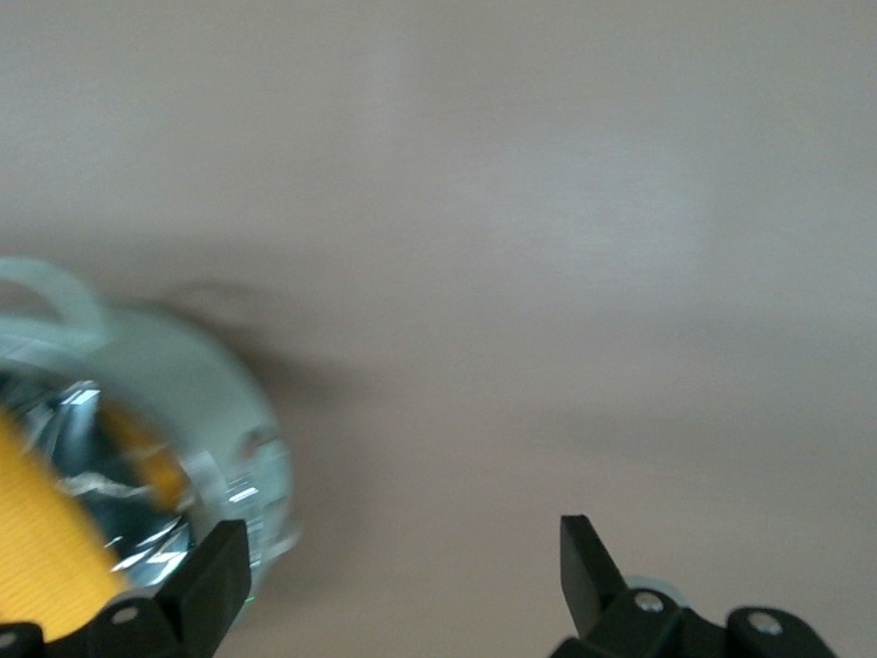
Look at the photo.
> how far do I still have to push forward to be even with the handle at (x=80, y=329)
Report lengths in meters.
0.118
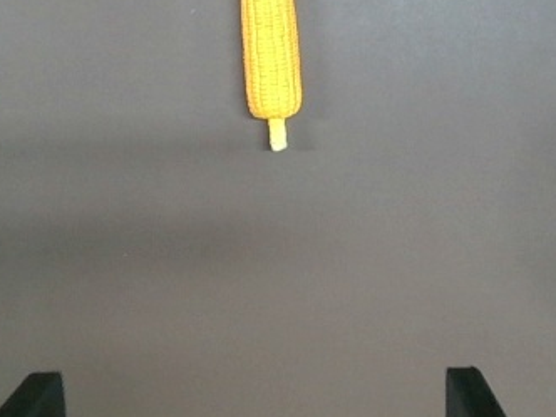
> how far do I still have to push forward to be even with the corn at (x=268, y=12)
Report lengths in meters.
0.403
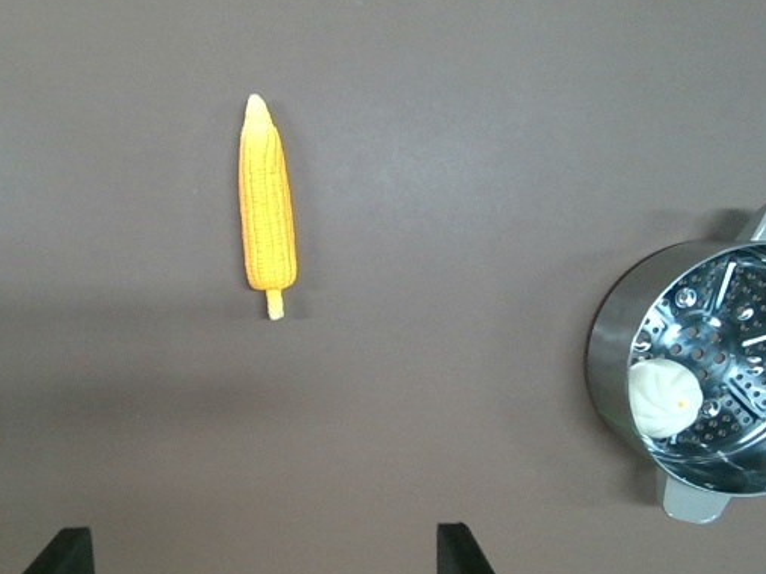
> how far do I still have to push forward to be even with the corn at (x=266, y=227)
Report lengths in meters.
0.387
